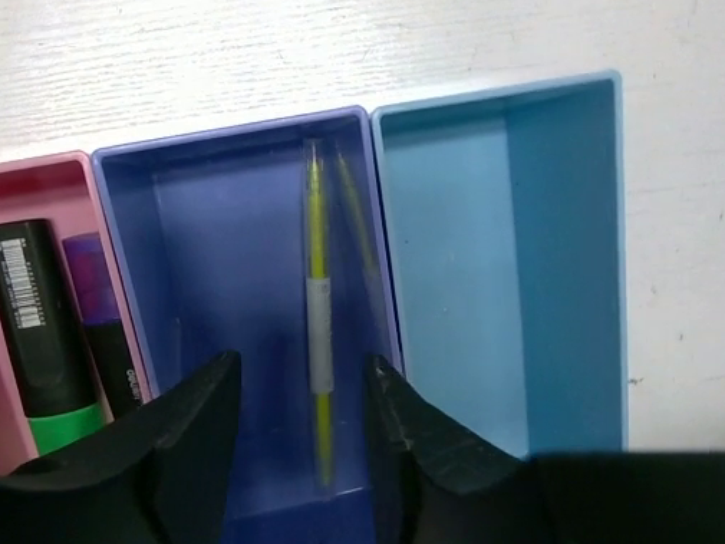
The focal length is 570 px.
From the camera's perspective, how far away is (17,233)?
192mm

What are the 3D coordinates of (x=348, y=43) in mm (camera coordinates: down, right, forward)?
(-87, -6, 220)

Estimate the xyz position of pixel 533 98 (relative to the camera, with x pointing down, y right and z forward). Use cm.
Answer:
(-5.5, 5.4, 18.8)

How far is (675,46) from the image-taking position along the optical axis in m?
0.25

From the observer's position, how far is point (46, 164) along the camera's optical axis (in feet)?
0.46

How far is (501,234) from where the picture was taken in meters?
0.24

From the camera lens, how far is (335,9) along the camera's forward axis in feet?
0.71

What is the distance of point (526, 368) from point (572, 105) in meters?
0.12

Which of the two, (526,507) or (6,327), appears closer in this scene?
(526,507)

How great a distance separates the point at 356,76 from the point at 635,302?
0.531ft

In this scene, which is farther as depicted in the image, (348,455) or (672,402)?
(672,402)

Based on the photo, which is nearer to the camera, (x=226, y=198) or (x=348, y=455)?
(x=226, y=198)

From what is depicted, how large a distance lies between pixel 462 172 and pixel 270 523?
0.17 meters

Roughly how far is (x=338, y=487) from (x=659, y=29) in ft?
0.78

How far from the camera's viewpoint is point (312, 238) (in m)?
0.22

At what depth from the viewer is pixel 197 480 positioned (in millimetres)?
116

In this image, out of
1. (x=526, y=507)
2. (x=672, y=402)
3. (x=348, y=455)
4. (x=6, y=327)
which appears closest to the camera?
(x=526, y=507)

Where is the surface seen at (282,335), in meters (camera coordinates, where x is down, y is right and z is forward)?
(0.026, -0.034, 0.232)

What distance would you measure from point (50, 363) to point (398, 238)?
0.469 feet

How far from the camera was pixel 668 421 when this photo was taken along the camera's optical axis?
0.28 m

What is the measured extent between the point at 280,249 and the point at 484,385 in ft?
0.36

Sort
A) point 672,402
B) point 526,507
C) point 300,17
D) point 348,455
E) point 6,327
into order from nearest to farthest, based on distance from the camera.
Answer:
point 526,507 → point 6,327 → point 300,17 → point 348,455 → point 672,402

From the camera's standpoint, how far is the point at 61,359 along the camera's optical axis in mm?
200
